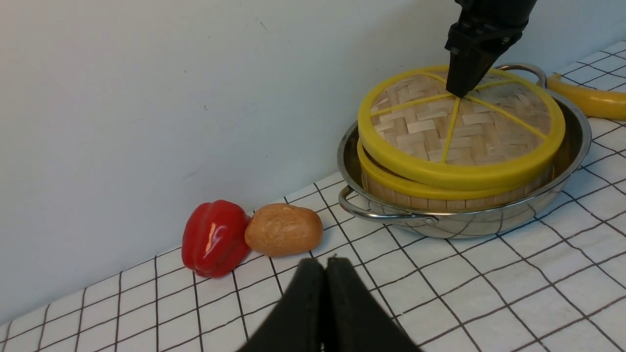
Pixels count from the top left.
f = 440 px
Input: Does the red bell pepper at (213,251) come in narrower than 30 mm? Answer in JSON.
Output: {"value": false}
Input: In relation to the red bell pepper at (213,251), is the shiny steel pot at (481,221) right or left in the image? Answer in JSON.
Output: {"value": "right"}
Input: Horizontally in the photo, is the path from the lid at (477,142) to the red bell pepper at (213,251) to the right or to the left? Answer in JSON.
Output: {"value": "left"}
